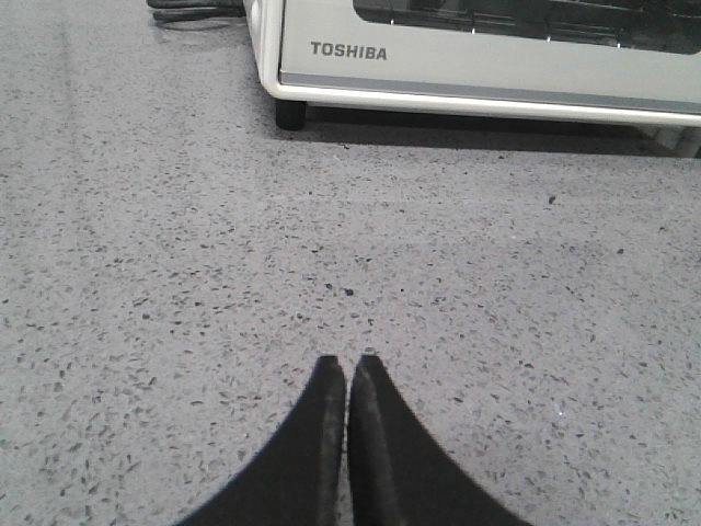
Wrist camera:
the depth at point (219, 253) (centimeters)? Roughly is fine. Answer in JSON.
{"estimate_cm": 22}
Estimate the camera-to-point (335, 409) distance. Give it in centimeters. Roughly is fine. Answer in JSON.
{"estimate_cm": 9}
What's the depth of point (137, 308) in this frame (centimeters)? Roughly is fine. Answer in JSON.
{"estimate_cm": 19}
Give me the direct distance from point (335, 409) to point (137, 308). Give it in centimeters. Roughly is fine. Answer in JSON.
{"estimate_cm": 12}
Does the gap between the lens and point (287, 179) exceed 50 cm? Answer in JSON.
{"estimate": false}
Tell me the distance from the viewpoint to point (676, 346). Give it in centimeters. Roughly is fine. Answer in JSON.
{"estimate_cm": 20}
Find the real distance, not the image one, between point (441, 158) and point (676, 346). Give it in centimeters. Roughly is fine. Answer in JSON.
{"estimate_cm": 15}
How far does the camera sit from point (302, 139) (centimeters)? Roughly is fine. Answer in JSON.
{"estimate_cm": 31}
